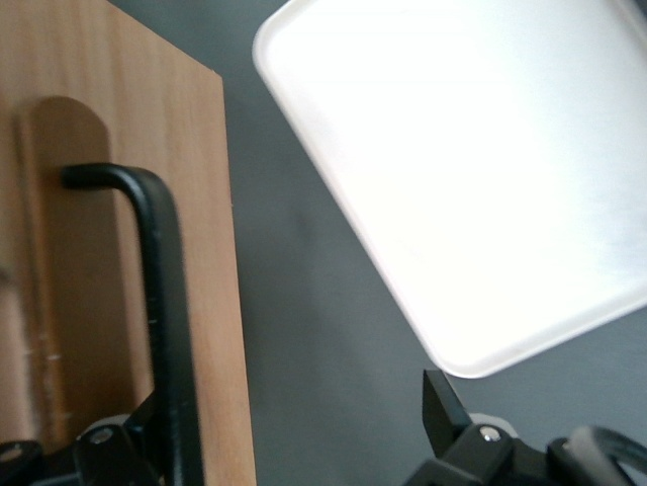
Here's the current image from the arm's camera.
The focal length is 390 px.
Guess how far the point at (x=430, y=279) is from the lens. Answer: 36.2 cm
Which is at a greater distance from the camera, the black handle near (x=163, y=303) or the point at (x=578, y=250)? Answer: the point at (x=578, y=250)
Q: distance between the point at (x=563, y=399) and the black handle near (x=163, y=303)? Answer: 36.5 cm
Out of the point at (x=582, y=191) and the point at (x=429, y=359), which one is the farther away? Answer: the point at (x=429, y=359)
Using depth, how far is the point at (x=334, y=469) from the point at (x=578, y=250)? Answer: 32.2 cm
